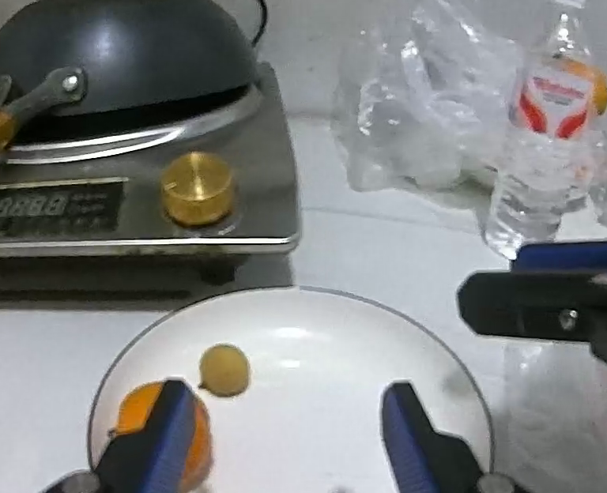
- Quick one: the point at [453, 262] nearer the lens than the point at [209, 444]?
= no
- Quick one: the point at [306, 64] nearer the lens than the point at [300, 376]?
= no
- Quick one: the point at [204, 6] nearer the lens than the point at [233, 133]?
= no
